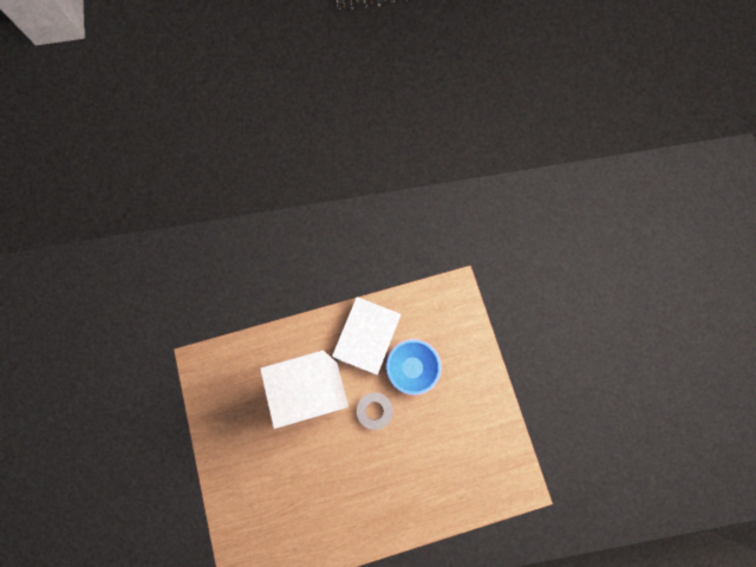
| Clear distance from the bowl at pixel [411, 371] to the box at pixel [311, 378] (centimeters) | 8cm |
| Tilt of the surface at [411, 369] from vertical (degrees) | 90 deg |
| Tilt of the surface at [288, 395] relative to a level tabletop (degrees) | 0 deg |
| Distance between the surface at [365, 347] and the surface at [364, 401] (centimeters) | 10cm |
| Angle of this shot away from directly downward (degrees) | 13 deg |
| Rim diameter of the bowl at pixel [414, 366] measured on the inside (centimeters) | 9cm |
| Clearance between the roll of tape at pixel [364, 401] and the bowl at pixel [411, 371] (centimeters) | 3cm |
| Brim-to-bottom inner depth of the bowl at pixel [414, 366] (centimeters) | 3cm |
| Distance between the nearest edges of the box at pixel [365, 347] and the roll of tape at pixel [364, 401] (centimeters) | 3cm |
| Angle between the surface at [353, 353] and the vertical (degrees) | 90 deg |
